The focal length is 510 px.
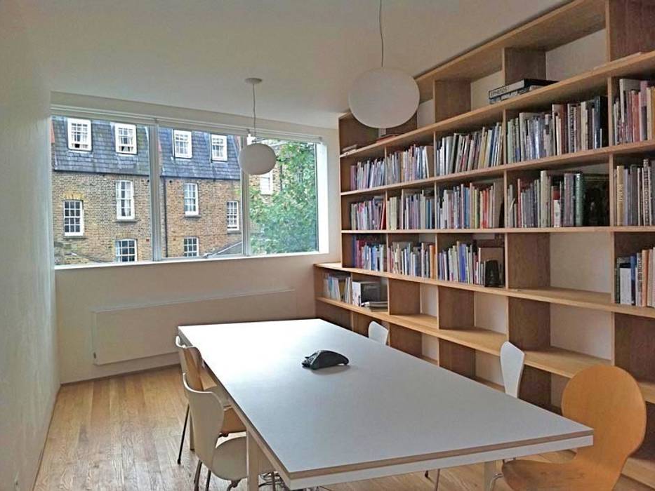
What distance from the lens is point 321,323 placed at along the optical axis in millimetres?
3453

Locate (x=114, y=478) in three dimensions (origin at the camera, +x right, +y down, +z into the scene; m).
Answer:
(-1.17, 1.28, 2.82)

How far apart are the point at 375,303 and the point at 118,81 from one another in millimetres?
2993

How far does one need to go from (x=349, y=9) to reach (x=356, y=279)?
118 inches

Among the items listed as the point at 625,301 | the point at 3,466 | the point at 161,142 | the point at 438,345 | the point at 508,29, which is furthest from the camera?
the point at 161,142

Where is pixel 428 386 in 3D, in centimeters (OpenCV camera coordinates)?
(40, 56, 204)

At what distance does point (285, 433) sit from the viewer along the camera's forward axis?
1.57m

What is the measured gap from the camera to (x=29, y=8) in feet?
9.20

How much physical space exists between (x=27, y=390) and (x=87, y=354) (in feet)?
6.74

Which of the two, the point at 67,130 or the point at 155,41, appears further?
the point at 67,130

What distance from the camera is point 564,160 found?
2.88 metres

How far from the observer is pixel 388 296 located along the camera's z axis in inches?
185

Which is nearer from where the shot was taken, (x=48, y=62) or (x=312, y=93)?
(x=48, y=62)

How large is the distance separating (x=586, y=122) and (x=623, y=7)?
598 mm

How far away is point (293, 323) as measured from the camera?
3457 millimetres

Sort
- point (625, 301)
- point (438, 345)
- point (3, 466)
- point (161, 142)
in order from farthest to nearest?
1. point (161, 142)
2. point (438, 345)
3. point (625, 301)
4. point (3, 466)

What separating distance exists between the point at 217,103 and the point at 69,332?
249 centimetres

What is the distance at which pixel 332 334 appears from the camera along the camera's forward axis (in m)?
3.09

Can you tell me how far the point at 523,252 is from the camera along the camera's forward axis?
3.34m

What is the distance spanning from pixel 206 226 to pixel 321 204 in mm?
1468

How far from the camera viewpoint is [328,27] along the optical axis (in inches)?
123

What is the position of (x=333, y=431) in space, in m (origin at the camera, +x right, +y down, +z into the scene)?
(0.02, 0.58, 1.58)

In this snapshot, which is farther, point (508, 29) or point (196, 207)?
point (196, 207)
